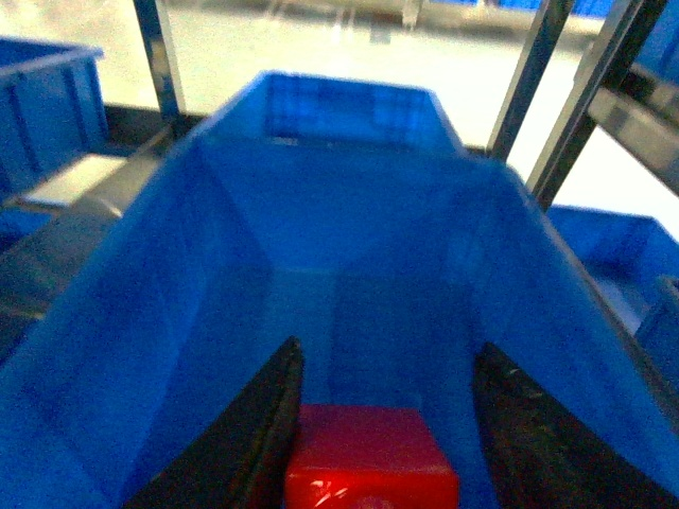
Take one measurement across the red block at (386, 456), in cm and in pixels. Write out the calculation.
Actual span: about 2.9 cm
Endpoints: (293, 456), (444, 456)
Span in pixels = 444 - 293 = 151 px
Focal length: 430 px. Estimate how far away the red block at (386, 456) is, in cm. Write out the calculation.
Distance = focal length * actual span / span in pixels = 430 * 2.9 / 151 = 8.3 cm
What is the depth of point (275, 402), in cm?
7.5
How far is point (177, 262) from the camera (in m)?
0.368
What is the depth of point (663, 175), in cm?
54.0
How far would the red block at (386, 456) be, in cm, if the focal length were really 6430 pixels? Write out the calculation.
Distance = focal length * actual span / span in pixels = 6430 * 2.9 / 151 = 123.5 cm
